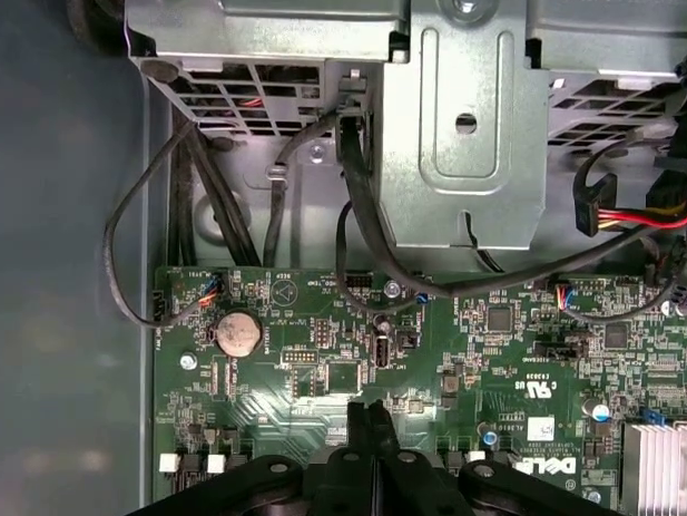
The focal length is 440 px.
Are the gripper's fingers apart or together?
The gripper is closed, with its fingers together.
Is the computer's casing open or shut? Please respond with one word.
Open
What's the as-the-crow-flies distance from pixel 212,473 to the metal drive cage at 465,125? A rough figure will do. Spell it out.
eighteen centimetres
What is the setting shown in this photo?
The photo shows the interior of a computer chassis containing a green circuit board.
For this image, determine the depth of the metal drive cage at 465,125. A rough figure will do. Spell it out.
thirteen centimetres
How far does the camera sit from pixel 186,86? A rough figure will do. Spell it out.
fifteen centimetres
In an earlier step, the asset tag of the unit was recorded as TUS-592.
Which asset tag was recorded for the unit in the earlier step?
Asset tag TUS-592
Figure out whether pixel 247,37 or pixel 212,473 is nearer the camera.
pixel 247,37
